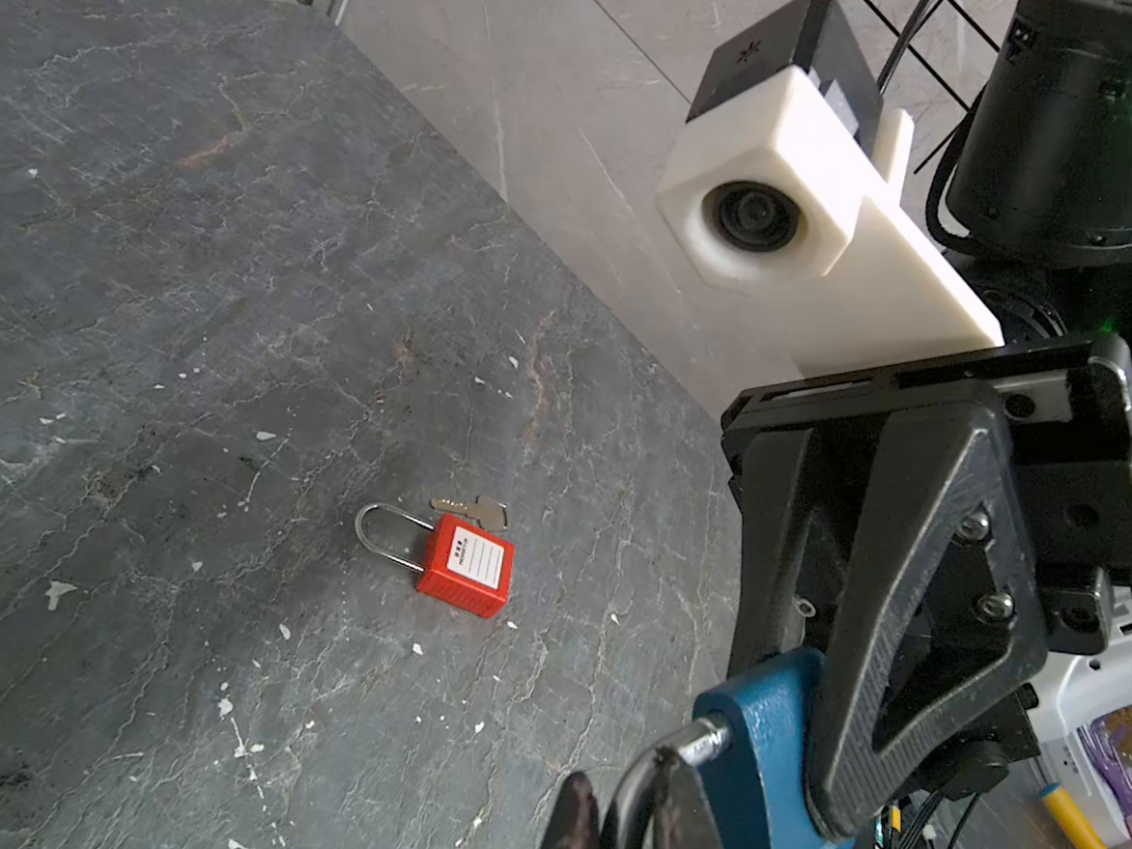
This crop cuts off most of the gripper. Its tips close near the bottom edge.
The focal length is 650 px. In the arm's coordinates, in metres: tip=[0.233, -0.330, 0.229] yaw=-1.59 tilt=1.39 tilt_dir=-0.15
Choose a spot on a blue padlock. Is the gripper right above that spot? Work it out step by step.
Blue padlock: at (760, 800)
Spot straight below the gripper: (628, 821)
Error right in the picture ≈ 0.025 m
Error up in the picture ≈ 0.008 m
Picture right, in the arm's axes = (cos(yaw), sin(yaw)) = (cos(-1.59), sin(-1.59)) = (-0.019, -1.000)
Picture up, in the arm's axes = (-sin(yaw), cos(yaw)) = (1.000, -0.019)
Move = error right · picture right + error up · picture up = 0.025 · (-0.019, -1.000) + 0.008 · (1.000, -0.019) = (0.008, -0.025) m
Goal = tip + move = (0.233, -0.330) + (0.008, -0.025) = (0.241, -0.355) m
Length of the move = √(0.008² + (-0.025)²) = 0.026 m
Lined up (within 0.02 m)? 0.026 ≥ 0.02, so no
